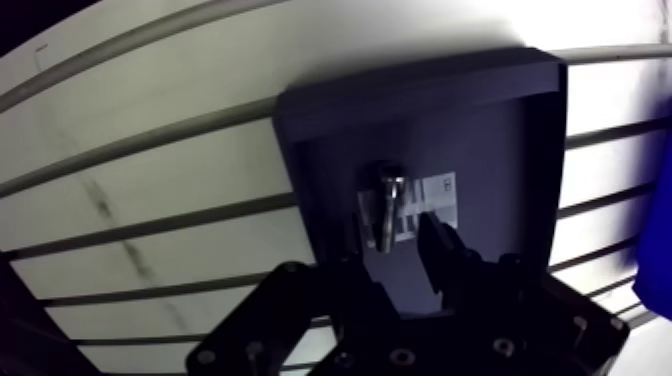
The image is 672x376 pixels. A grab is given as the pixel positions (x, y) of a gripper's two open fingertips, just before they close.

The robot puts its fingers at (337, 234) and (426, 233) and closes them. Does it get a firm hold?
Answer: Yes

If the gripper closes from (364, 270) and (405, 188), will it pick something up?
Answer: No

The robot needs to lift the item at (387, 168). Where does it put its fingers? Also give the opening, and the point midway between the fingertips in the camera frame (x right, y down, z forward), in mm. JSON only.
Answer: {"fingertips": [[372, 253], [407, 141]], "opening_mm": 66, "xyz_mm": [33, 5, 188]}

